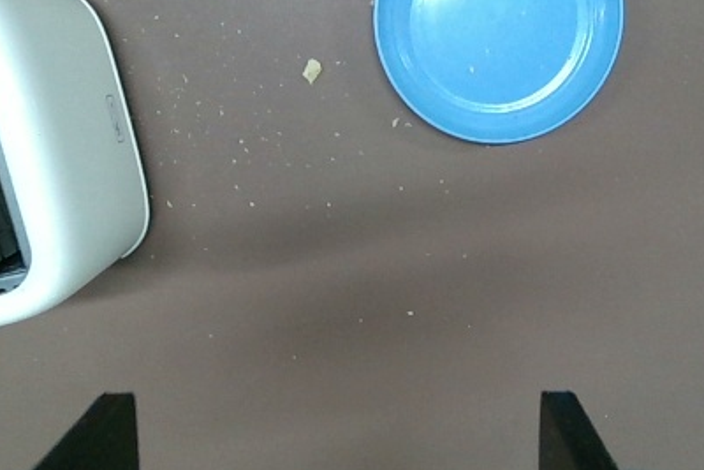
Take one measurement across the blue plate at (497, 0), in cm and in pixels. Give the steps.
Real size ~ 19.7 cm
Edge pixels: (375, 15), (622, 15)
Apparent size = 622 - 375 = 247 px
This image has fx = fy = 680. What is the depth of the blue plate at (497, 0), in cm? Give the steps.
Distance from the camera = focal length * real size / apparent size = 680 * 19.7 / 247 = 54.2 cm
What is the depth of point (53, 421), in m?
0.605
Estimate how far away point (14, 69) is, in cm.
40.7
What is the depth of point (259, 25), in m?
0.559
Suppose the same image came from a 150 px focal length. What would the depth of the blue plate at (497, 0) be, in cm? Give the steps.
Distance from the camera = focal length * real size / apparent size = 150 * 19.7 / 247 = 12.0 cm
